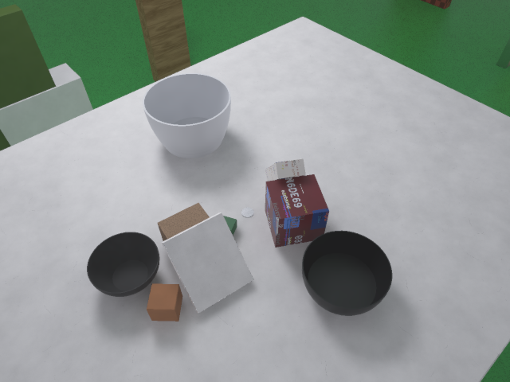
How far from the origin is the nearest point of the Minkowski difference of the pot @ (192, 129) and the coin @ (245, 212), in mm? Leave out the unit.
166

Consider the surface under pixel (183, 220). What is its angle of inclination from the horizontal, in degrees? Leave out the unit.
0

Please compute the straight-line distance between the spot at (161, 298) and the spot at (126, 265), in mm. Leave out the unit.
121

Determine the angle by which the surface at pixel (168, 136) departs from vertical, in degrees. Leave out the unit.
8

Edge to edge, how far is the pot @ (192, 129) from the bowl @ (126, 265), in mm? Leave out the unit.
221

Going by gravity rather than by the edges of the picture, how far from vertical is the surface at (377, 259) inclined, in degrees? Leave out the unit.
11

